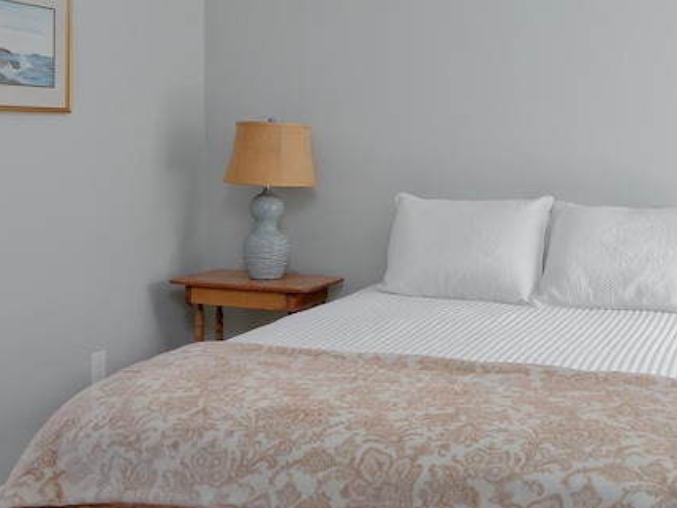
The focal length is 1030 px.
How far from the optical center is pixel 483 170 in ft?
12.2

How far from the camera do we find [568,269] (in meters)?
3.23

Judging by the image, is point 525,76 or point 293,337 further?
point 525,76

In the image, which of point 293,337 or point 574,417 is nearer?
point 574,417

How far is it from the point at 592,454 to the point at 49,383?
2183mm

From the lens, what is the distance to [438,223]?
3483mm

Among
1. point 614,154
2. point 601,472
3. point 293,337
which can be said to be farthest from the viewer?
point 614,154

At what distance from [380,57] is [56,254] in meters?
1.37

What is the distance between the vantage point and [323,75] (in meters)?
3.93

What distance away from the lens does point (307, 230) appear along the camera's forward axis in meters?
4.02

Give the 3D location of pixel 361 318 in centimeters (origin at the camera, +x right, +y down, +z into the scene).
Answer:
(7, 19, 297)

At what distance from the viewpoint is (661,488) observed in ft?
5.21

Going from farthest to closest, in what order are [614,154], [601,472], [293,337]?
[614,154] > [293,337] > [601,472]

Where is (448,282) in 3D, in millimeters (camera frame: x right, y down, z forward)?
(362, 94, 3377)

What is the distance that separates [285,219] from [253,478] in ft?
7.52

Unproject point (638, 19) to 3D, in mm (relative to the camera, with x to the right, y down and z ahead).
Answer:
(1011, -790, 3442)

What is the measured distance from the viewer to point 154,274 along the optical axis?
3.91 metres

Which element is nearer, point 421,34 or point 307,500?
point 307,500

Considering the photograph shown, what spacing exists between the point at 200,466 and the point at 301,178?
1.98 metres

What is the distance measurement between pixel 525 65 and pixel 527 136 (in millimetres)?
249

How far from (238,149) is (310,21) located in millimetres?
598

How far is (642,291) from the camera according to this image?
10.2 ft

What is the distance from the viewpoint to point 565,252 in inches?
129
